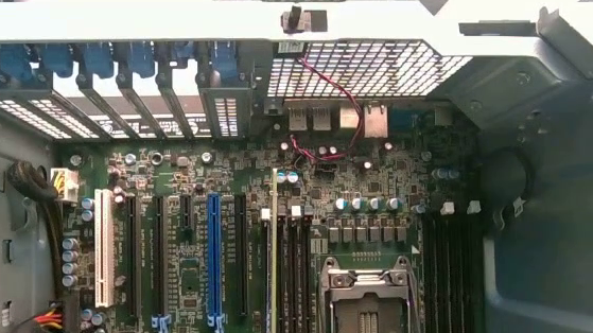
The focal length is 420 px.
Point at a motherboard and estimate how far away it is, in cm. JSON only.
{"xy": [228, 262], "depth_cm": 31.8}
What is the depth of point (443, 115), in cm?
30.3
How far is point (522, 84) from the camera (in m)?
0.217
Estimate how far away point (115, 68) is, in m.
0.211
